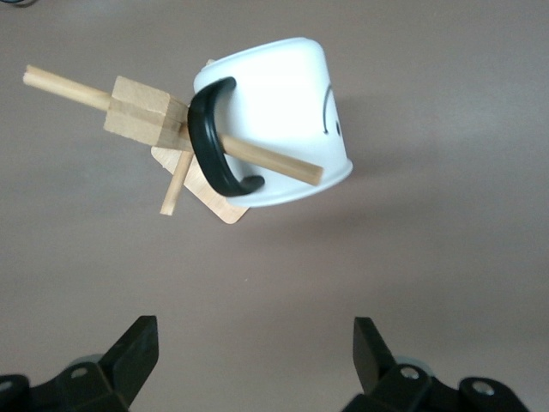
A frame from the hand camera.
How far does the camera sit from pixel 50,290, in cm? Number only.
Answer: 50.6
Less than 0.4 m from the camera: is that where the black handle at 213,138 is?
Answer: Yes.
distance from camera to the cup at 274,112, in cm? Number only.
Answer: 18.3
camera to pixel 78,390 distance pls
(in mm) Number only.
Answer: 97
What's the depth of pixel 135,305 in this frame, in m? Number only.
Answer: 0.511
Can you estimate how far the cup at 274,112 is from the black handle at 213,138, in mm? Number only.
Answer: 42
